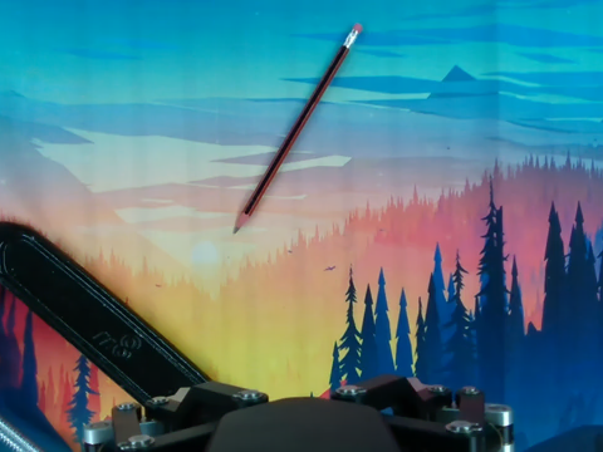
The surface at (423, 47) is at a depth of 17.6 inches.
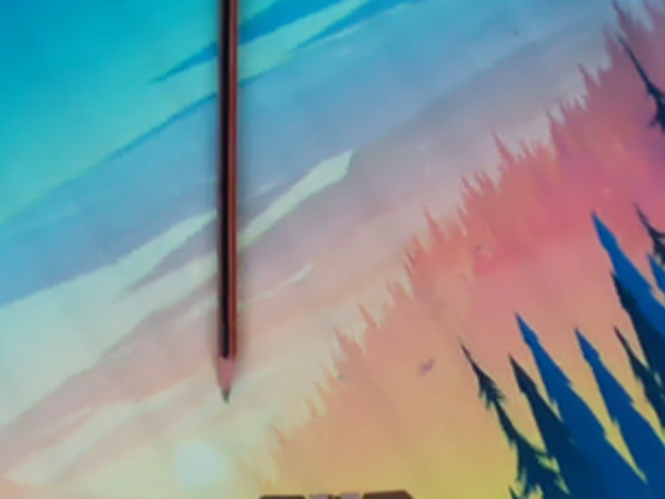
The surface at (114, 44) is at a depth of 15.0 inches.
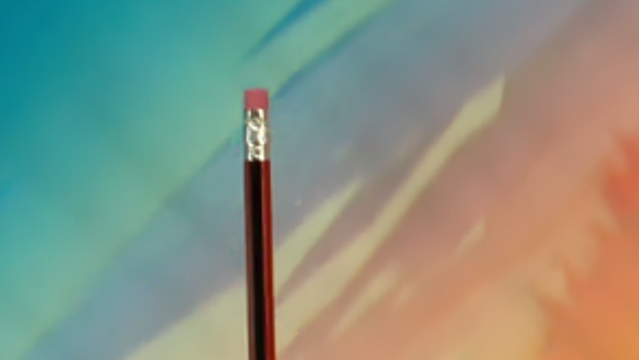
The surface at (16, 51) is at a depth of 12.3 inches.
